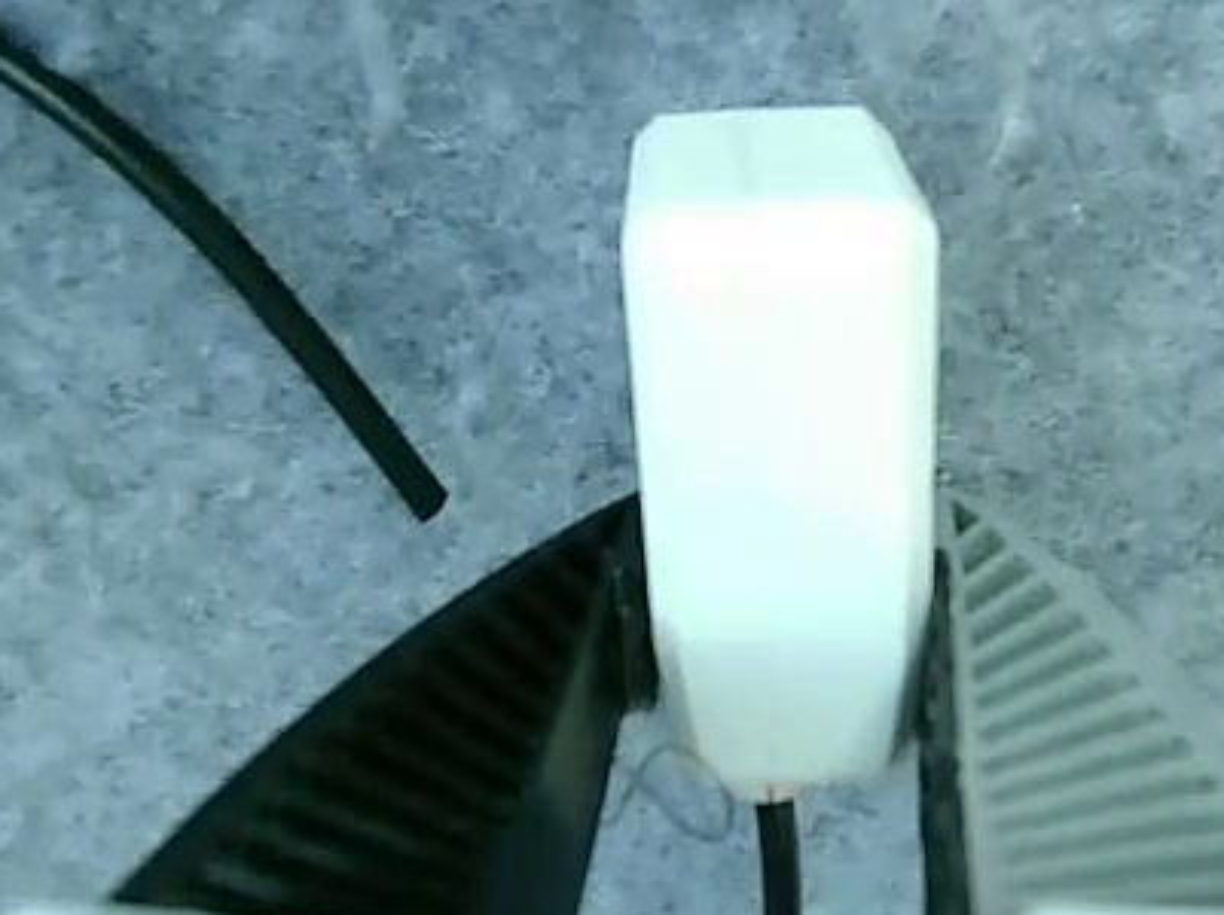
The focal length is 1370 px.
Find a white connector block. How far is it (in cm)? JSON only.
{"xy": [776, 221], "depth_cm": 9.5}
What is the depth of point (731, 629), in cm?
10.9
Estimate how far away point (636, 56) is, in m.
0.13
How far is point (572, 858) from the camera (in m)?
0.11
